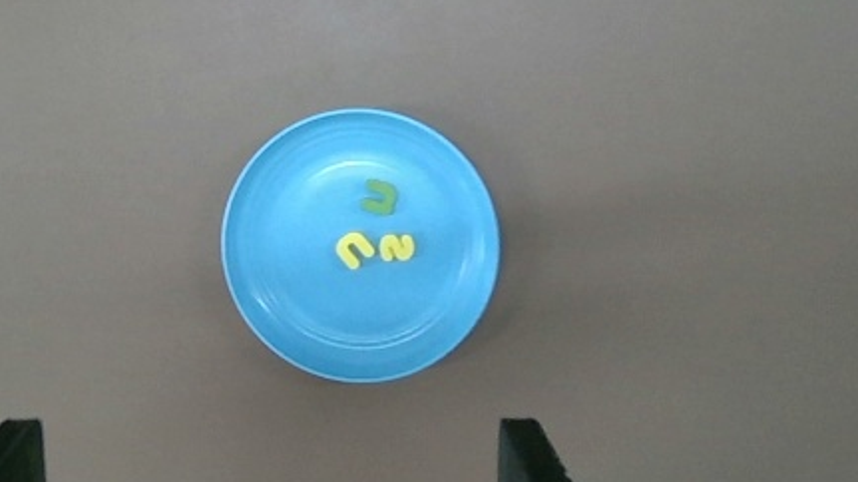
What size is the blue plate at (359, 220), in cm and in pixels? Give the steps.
Physical size ~ 19.7 cm
Opposite edges: (221, 245), (498, 245)
Size in the image = 498 - 221 = 277 px
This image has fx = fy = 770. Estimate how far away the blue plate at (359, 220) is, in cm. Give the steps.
Depth = focal length * physical size / size in the image = 770 * 19.7 / 277 = 54.8 cm
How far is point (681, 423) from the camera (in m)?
0.560
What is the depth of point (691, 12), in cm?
54.0
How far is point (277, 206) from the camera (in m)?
0.574
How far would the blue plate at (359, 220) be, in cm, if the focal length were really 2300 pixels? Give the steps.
Depth = focal length * physical size / size in the image = 2300 * 19.7 / 277 = 163.6 cm
